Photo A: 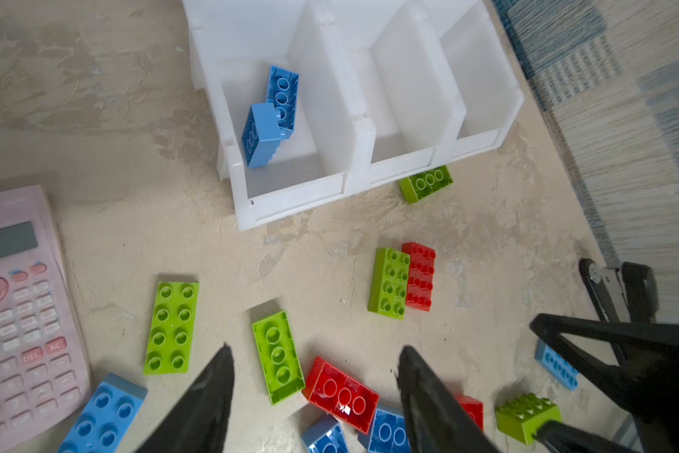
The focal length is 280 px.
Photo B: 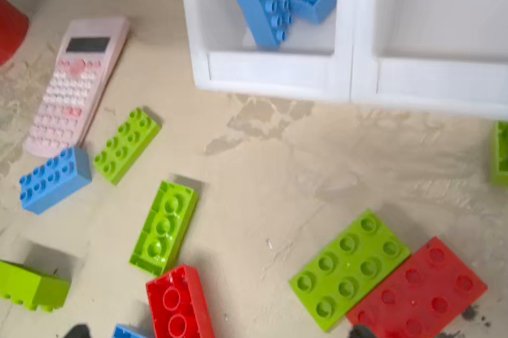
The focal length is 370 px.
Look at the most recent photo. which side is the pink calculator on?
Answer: Left.
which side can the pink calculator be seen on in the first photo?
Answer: Left.
